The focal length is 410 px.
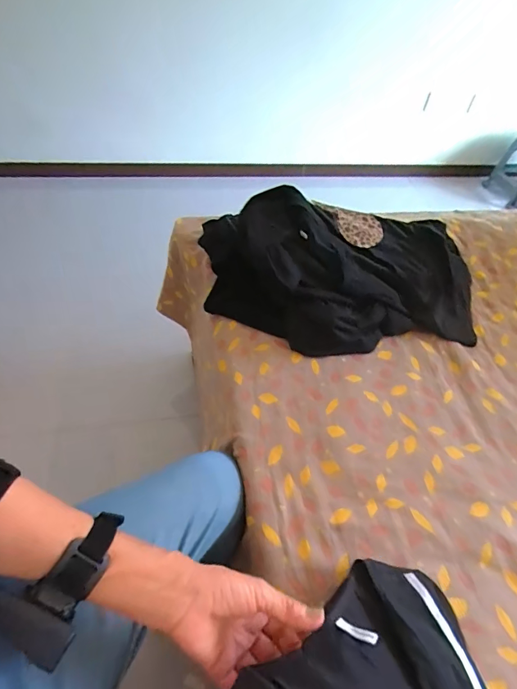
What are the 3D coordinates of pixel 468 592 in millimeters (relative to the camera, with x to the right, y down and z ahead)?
(233, 274, 449)

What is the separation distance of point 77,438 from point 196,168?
1298 millimetres

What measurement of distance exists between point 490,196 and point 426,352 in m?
1.977

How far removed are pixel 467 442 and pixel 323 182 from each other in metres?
1.774

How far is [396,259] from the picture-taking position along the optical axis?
706mm

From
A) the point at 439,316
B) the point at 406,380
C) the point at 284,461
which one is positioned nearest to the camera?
the point at 284,461

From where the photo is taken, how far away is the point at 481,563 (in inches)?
18.54

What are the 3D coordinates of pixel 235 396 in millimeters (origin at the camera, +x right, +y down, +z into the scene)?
(-34, 78, 608)

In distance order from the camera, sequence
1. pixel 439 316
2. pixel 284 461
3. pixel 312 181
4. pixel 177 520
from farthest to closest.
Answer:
pixel 312 181
pixel 439 316
pixel 284 461
pixel 177 520

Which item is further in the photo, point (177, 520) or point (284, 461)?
point (284, 461)

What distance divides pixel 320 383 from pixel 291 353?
73 mm

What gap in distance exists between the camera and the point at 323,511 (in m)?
0.497

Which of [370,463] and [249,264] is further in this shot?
[249,264]

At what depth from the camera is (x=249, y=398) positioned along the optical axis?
0.589 metres

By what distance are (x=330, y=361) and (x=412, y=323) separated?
0.167 m

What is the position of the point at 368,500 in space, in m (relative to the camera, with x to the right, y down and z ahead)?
(0.136, 0.193, 0.502)

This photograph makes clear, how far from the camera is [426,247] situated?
70.3 centimetres

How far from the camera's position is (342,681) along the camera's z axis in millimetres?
319

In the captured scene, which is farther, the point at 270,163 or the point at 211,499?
the point at 270,163

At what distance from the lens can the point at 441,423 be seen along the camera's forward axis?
1.889 ft

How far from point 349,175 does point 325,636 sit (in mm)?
2112

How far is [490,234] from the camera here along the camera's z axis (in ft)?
2.868

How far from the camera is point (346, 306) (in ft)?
2.166
